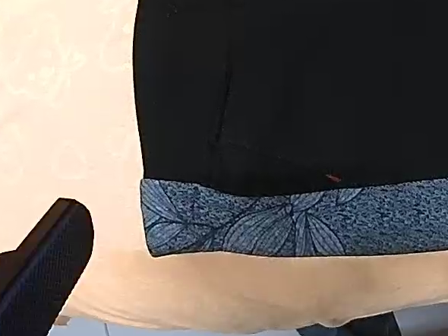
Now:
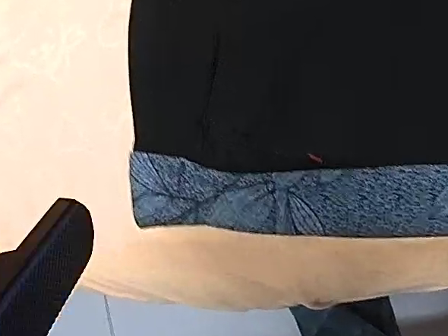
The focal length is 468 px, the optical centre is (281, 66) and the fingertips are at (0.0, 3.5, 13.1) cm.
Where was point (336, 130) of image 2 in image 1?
[347, 139]
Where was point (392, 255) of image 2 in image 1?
[411, 271]
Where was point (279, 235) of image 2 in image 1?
[298, 257]
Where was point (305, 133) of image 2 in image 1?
[316, 143]
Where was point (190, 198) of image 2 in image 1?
[205, 224]
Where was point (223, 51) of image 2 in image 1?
[233, 70]
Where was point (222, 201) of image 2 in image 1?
[238, 226]
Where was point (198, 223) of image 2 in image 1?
[214, 249]
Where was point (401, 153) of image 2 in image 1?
[416, 168]
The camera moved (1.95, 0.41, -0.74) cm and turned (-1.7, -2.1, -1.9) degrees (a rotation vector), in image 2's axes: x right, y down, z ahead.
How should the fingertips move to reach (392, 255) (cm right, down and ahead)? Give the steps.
Same point in image 1: (411, 271)
Lens distortion: too large to triangulate
Estimated depth ≈ 33.0 cm
Right of the camera ≈ 8.5 cm
Down from the camera ≈ 14.5 cm
From the fingertips = (right, down, depth) − fingertips = (8.5, 14.5, 33.0) − (0.0, 3.5, 13.1) = (8.5, 11.0, 19.9) cm
If I closed now, would that point be between the fingertips? no
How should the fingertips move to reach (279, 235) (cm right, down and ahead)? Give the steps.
Same point in image 1: (298, 257)
Lens distortion: large, but it has little effect on this depth
Corrected for the turn = (298, 257) rotated by (1.7, 2.1, 1.9) degrees = (309, 242)
Disparity in x = 309 − 279 = 30 px
Pixels from centre = 309 − 281 = 28 px
Depth = (focal length × move right − pixels from centre × move ahead) / disparity = (468 × 1.95 − 28 × (-0.74)) / 30 = (912.6 − (-20.72)) / 30 = 933.32 / 30 = 31.1 cm
Right of the camera ≈ -0.1 cm
Down from the camera ≈ 11.7 cm
From the fingertips = (right, down, depth) − fingertips = (-0.1, 11.7, 31.1) − (0.0, 3.5, 13.1) = (-0.1, 8.2, 18.0) cm
If I closed now, would that point be between the fingertips? no
